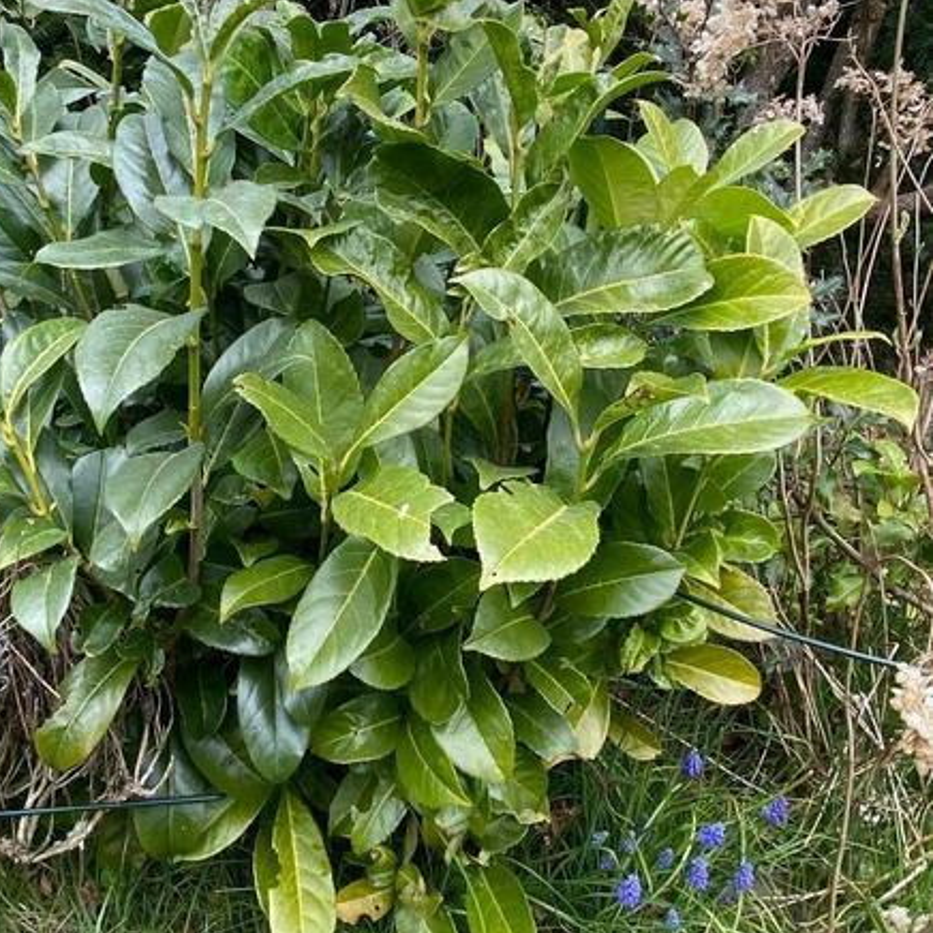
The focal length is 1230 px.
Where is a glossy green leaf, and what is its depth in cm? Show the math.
Location: (715, 422)
Endpoints: (608, 448), (805, 409)
Span in the image = √((805 − 608)² + (448 − 409)²) = 201 px
Actual span ≈ 14.0 cm
Distance from the camera = focal length × actual span / span in the image = 1230 × 14.0 / 201 = 85.7 cm
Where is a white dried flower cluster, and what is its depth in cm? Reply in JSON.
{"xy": [747, 22], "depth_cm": 117.8}
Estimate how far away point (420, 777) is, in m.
0.925
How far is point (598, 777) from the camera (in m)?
1.134
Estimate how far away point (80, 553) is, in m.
0.939
